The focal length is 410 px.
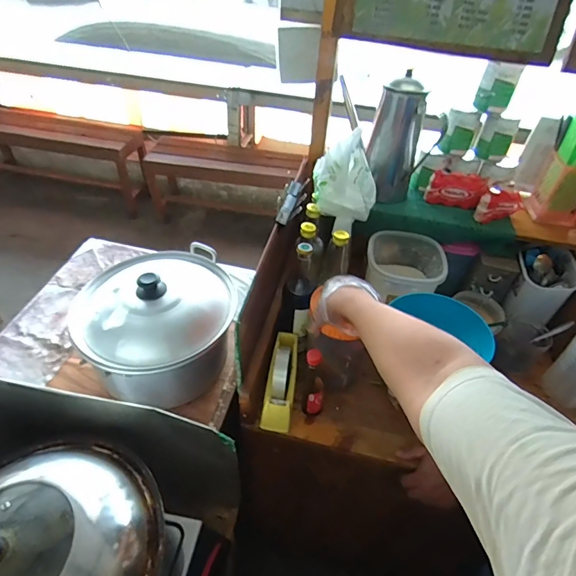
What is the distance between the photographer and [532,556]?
23.1cm

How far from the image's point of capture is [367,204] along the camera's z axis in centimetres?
80.8

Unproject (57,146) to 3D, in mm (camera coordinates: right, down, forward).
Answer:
(-1371, -839, 2422)

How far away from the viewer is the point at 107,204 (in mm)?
2571

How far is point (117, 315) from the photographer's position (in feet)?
2.49

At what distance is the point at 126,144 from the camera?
2372 mm

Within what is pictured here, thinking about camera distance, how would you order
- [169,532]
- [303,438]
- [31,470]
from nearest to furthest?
[31,470] < [169,532] < [303,438]

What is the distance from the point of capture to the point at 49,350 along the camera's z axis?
95.3cm

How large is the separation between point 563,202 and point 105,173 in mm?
2392

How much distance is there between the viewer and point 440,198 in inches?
37.97

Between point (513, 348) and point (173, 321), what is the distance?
71.2cm

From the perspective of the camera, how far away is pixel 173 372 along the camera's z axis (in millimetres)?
828

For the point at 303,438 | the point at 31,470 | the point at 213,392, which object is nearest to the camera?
the point at 31,470

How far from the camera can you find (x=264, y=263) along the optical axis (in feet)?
2.35

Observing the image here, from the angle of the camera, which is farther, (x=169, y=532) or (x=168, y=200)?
(x=168, y=200)

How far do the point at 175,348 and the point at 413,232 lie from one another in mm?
575

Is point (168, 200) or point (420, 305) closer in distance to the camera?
point (420, 305)

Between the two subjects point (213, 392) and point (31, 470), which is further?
point (213, 392)

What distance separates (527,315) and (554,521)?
77.3 centimetres

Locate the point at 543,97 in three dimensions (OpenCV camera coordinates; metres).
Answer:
(0.557, -0.416, 0.891)

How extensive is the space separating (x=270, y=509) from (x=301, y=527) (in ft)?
0.31

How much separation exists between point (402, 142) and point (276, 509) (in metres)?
0.99

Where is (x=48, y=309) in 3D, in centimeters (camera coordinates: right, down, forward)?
(-61.8, 5.5, 105.1)
